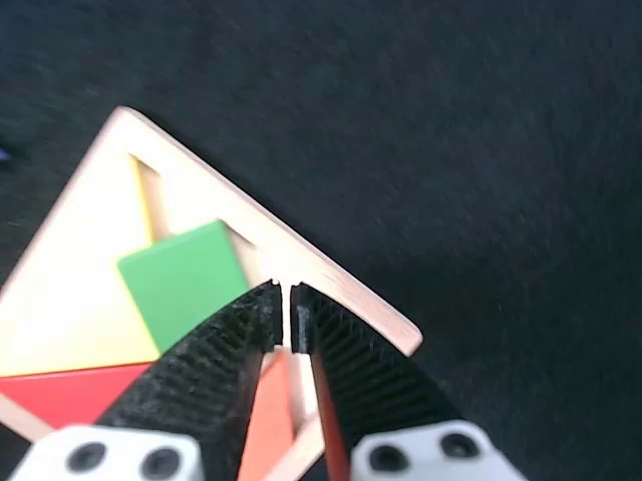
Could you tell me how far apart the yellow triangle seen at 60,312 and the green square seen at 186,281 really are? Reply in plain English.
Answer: Looks like 46 millimetres.
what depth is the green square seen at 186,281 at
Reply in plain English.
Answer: It's about 154 millimetres away.
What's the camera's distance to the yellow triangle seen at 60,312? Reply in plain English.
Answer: Its depth is about 159 millimetres.
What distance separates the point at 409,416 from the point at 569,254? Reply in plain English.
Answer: 104 millimetres or so.
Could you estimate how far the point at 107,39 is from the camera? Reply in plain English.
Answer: It's 142 millimetres away.
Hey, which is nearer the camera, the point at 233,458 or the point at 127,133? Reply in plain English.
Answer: the point at 233,458
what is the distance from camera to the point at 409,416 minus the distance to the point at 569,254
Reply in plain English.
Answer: Something like -73 millimetres.
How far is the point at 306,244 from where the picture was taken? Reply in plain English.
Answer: Roughly 156 millimetres from the viewpoint.
